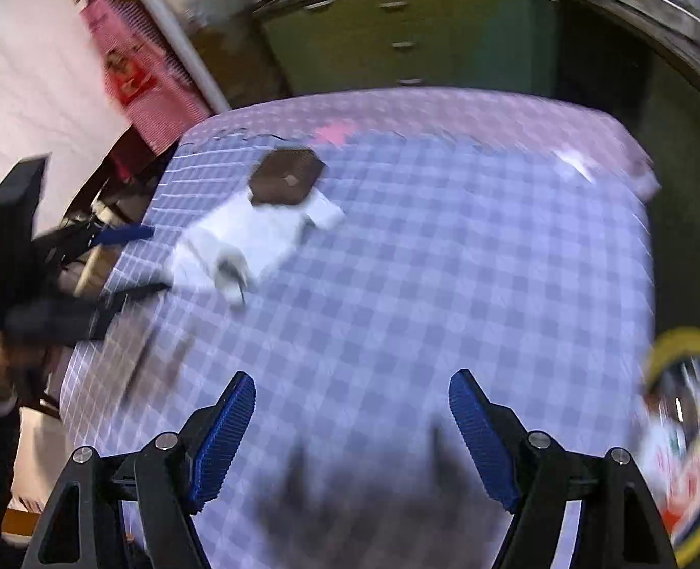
what is distance of point (358, 62) to the camera
a) 4027 millimeters
b) 2262 millimeters
c) 714 millimeters
d) 1271 millimeters
d) 1271 millimeters
Range to point (552, 492)?
a) 25 millimeters
b) 49 millimeters
c) 100 millimeters
d) 12 millimeters
b) 49 millimeters
Distance of point (359, 70) from camera < 860 millimeters?
a) No
b) Yes
a) No
delta depth point (175, 329) vs point (477, 260)?
a) 10 millimeters
b) 53 millimeters
c) 30 millimeters
d) 17 millimeters
b) 53 millimeters
Is distance camera to point (123, 434) smaller than 100 millimeters?
a) Yes
b) No
b) No
